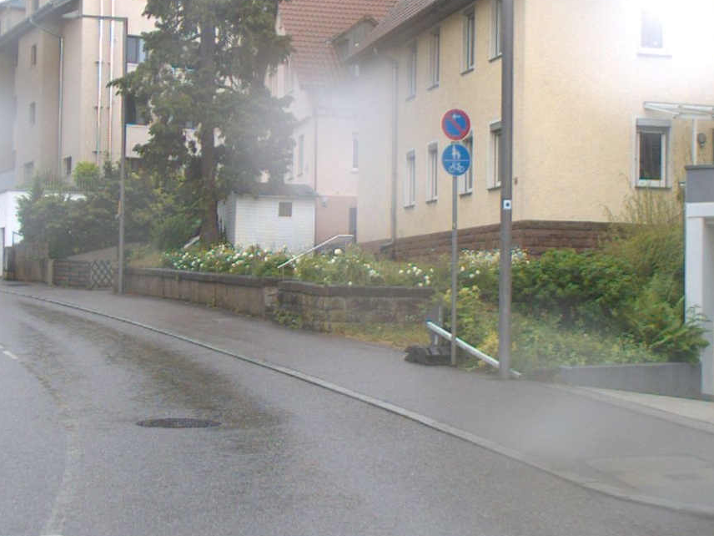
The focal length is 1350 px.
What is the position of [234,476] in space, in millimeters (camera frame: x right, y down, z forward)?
(-864, 1397, 9492)

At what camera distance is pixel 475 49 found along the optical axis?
1298 inches

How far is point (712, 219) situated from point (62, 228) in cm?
3483

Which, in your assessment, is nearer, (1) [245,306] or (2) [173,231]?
(1) [245,306]

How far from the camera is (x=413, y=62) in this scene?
38.2m

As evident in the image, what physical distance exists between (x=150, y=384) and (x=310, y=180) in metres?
33.0

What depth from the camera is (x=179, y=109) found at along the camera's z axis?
128 ft

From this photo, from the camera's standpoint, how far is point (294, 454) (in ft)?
34.8

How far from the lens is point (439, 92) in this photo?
35521mm

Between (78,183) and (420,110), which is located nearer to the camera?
(420,110)

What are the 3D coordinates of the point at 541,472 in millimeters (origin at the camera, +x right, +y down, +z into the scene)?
(1308, 1381, 9670)

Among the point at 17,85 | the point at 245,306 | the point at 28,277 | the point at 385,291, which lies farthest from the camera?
the point at 17,85

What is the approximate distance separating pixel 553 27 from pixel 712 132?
4416mm

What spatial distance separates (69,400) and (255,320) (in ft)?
48.7

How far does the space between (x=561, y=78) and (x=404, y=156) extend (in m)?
8.65

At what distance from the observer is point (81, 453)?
413 inches

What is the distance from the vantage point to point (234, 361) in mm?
19730

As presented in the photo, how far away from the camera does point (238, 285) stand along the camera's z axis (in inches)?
1205

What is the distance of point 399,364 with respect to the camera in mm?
18253

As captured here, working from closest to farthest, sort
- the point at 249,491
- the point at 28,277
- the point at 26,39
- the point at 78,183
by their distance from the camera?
the point at 249,491 → the point at 28,277 → the point at 78,183 → the point at 26,39

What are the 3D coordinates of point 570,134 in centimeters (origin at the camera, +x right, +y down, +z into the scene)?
(476, -284, 3029)

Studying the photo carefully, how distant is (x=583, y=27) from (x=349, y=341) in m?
10.9

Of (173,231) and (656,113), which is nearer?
(656,113)
